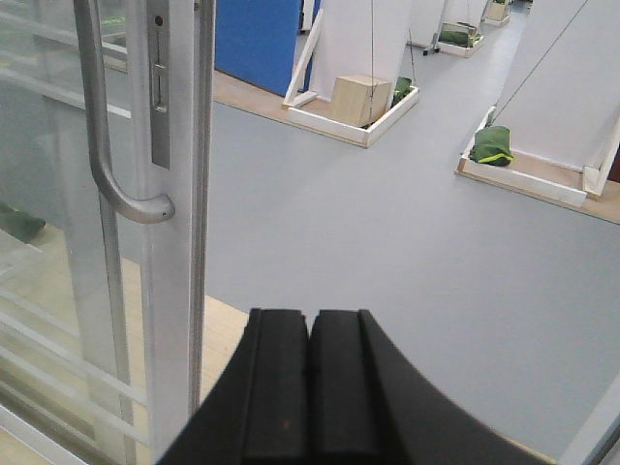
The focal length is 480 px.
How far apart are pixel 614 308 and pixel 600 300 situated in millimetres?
53

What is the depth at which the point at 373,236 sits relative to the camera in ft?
6.50

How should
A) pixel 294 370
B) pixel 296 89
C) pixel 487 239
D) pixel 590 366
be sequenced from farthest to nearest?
pixel 296 89
pixel 487 239
pixel 590 366
pixel 294 370

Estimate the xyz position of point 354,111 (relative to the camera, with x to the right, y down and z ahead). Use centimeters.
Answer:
(27.5, -60.9, 278.5)

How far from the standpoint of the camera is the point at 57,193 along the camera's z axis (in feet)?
2.04

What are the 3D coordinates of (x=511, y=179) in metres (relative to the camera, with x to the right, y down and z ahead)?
(1.088, -0.194, 2.548)

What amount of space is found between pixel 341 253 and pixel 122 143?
4.598ft

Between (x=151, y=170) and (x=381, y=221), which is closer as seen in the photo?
(x=151, y=170)

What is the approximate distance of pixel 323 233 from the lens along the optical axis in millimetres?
1947

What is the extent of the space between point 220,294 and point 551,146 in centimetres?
225.6

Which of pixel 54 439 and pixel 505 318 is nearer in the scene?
pixel 54 439

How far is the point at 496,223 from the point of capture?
220.8 cm

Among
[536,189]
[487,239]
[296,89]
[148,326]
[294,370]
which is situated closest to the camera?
[294,370]

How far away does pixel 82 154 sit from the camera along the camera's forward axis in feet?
1.92

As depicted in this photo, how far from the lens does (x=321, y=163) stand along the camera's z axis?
2525 mm

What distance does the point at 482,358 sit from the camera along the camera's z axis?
1.49 m

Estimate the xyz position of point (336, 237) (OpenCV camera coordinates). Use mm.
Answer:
(121, 88, 1940)

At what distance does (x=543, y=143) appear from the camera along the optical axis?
9.382ft

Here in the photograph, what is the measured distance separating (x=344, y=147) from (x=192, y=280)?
7.345ft

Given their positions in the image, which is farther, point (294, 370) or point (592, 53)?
point (592, 53)

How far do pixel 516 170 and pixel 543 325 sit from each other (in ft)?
4.17

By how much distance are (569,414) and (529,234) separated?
0.98m

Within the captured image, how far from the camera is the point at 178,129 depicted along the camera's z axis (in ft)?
1.54
